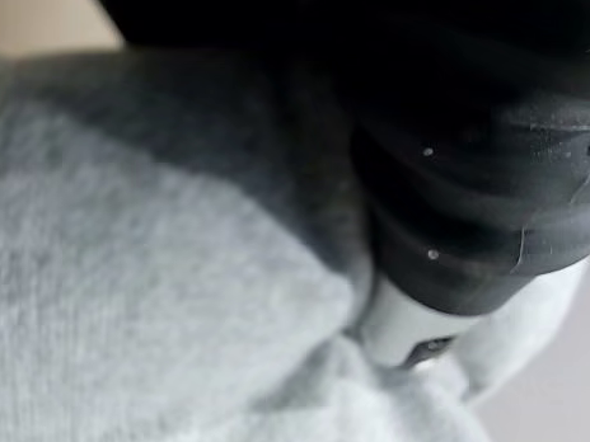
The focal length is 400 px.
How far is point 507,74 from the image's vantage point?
0.061 meters

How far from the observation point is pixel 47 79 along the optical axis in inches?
3.18

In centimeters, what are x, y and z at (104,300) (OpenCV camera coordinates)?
(-3.3, 1.4, 7.1)

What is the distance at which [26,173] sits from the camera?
75 millimetres

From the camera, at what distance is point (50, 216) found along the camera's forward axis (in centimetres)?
7.4

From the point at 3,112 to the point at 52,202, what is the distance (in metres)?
0.020

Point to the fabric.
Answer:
(154,299)

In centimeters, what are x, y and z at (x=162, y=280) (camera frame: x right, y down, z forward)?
(-2.4, 1.1, 7.2)

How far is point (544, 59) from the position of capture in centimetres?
5.8

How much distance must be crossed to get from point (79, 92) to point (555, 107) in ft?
0.272

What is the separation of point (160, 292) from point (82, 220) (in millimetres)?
19

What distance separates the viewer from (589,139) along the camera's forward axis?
0.061m

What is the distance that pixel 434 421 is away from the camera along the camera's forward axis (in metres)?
0.099

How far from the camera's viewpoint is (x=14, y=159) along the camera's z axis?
7.5 centimetres
